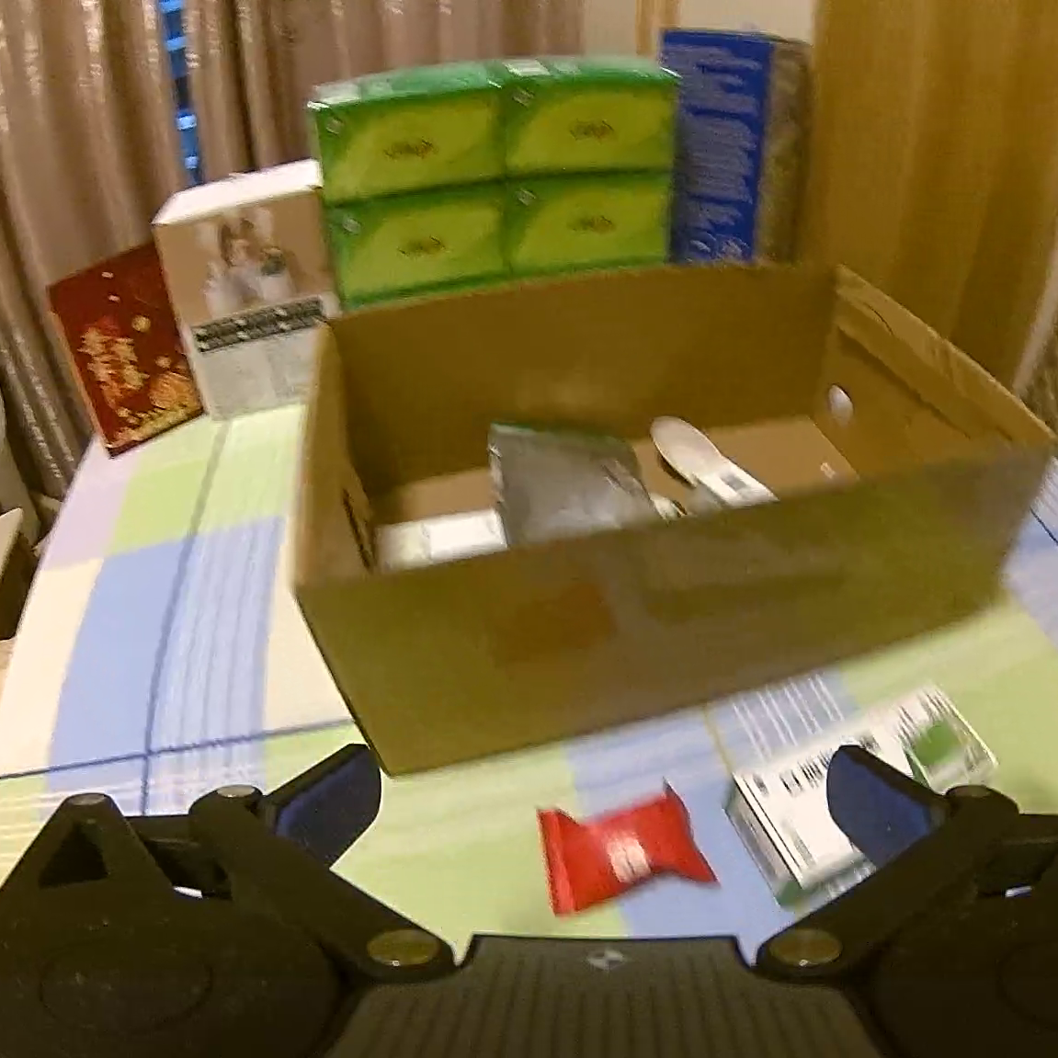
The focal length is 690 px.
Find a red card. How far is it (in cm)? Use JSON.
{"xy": [127, 346], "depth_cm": 41.8}
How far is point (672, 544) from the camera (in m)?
0.236
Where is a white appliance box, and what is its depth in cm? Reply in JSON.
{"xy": [248, 282], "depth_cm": 42.9}
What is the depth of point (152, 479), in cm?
45.1
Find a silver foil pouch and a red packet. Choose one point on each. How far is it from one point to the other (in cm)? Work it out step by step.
Silver foil pouch: pixel (567, 481), depth: about 36.7 cm
Red packet: pixel (625, 848), depth: about 25.8 cm
Offset in the image plane: about 16.2 cm
Depth offset = 36.7 - 25.8 = 10.9 cm
Distance = sqrt(offset in the image plane^2 + depth offset^2) = sqrt(16.2^2 + 10.9^2) = 19.5 cm
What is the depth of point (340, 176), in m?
0.397
